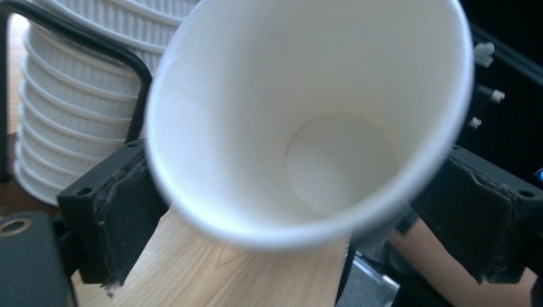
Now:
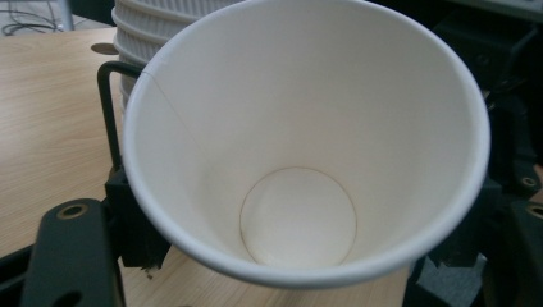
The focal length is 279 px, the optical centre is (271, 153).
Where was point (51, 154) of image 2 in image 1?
out of view
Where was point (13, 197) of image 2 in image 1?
out of view
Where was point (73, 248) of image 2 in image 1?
on the gripper
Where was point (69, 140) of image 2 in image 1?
out of view
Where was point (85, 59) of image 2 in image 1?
out of view
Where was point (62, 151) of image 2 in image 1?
out of view
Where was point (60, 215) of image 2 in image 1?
on the gripper
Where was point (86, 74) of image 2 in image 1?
out of view
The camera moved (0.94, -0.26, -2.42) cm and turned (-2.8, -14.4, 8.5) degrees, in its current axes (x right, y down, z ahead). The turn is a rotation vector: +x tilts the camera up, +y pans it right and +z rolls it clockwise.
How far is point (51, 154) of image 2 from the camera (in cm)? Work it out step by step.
Match in image 1: out of view, so can't triangulate
Depth by eye ≈ 25.6 cm
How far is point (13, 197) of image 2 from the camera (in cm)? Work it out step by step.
Match in image 1: out of view, so can't triangulate
Depth by eye ≈ 21.5 cm
